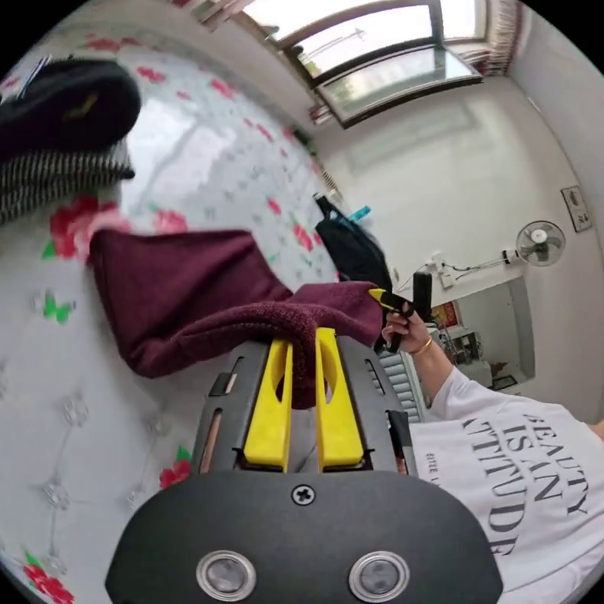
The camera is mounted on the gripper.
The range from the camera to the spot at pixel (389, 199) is 1894 mm.
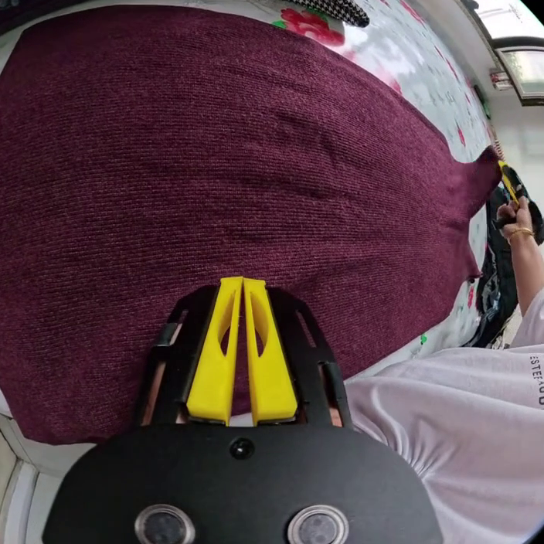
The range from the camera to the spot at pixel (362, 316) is 290 mm.
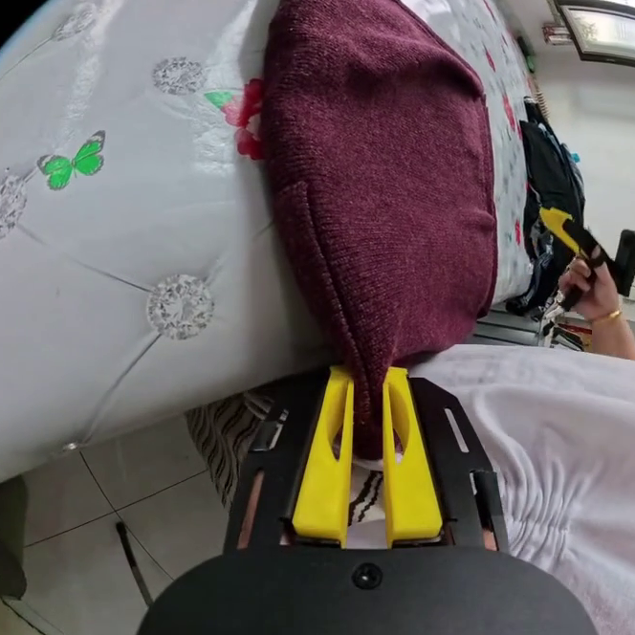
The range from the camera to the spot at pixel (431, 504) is 55 mm.
